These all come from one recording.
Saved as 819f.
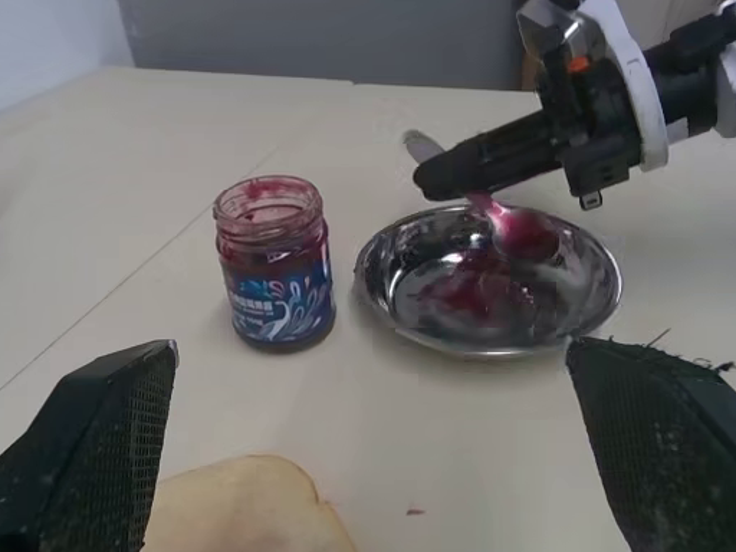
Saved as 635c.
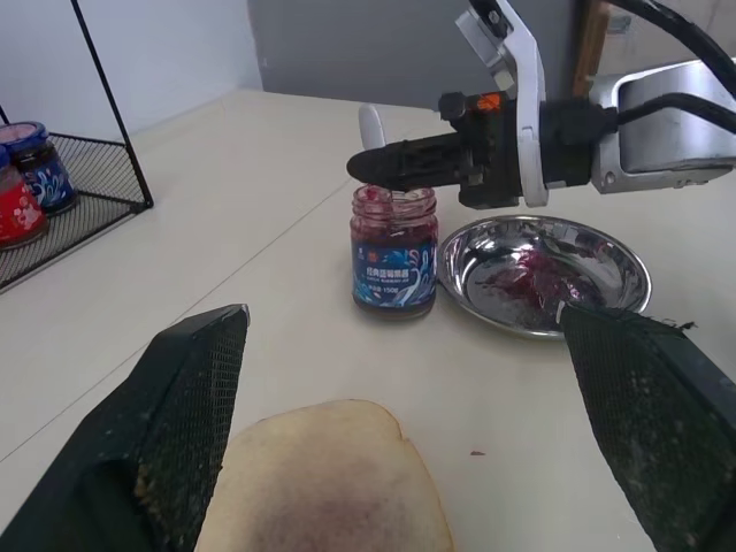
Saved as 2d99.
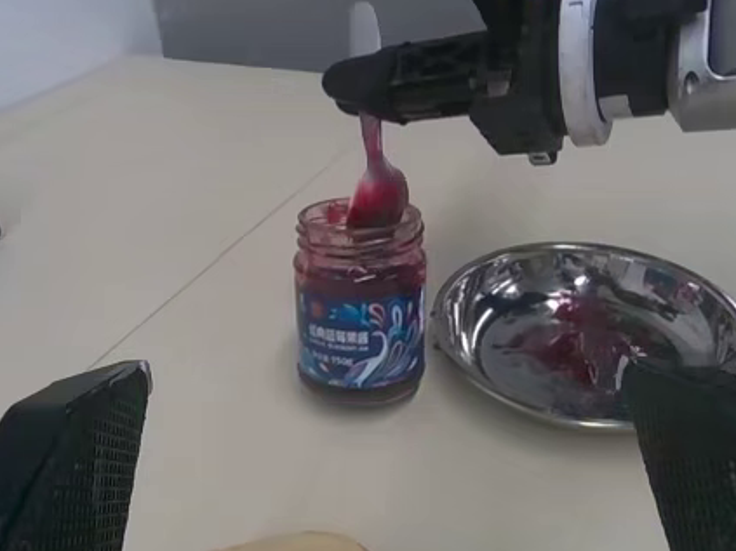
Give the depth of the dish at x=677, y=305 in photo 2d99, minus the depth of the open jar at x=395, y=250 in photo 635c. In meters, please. 0.054 meters
